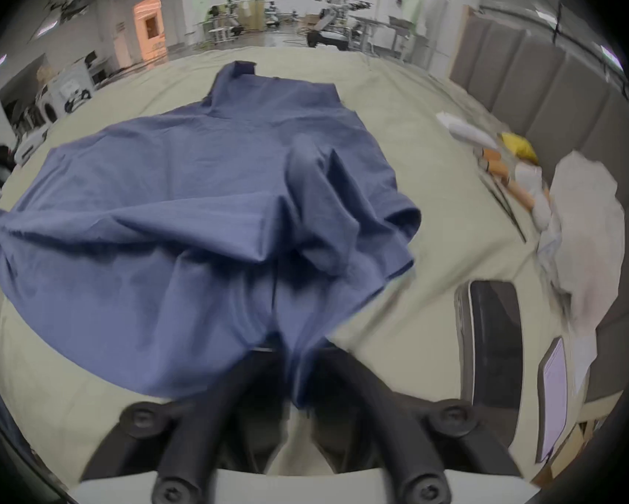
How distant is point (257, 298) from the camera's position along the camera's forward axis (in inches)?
4.36

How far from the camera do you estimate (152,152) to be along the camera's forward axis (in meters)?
0.156

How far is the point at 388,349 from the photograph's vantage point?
11.6cm

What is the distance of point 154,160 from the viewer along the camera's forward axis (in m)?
0.153

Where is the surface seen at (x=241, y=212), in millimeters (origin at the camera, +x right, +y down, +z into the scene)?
(-44, -24, 120)

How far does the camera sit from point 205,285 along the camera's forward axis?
107mm

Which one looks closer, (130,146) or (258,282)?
(258,282)

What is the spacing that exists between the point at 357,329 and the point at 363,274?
3.4 centimetres

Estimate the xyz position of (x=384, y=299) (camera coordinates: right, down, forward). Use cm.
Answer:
(4.5, 3.1, 12.9)

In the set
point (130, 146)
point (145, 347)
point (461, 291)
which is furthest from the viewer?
point (130, 146)

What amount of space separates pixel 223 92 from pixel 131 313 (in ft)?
0.875

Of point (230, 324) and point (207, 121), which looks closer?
point (230, 324)

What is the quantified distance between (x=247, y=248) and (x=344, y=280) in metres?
0.057

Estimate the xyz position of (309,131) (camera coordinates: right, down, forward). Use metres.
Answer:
(-0.004, -0.117, 0.182)

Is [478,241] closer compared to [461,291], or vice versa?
[461,291]

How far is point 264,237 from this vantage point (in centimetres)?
11.4

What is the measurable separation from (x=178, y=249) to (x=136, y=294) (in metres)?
0.042

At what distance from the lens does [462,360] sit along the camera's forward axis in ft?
0.376

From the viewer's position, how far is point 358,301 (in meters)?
0.111

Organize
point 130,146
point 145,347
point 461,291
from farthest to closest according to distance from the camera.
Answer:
point 130,146, point 461,291, point 145,347

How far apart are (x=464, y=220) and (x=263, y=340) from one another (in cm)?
20.1

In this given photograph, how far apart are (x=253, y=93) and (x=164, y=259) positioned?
0.227 m

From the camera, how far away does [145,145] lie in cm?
15.9
